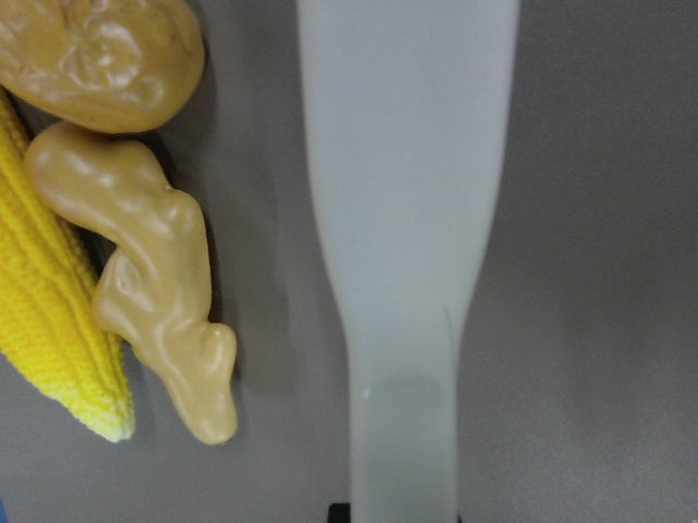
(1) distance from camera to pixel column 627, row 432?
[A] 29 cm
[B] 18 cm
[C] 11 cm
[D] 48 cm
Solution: B
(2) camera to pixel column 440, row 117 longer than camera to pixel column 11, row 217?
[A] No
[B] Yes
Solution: A
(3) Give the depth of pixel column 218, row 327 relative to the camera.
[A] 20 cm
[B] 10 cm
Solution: A
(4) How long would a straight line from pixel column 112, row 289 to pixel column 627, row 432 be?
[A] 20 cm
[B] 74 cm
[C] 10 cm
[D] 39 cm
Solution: A
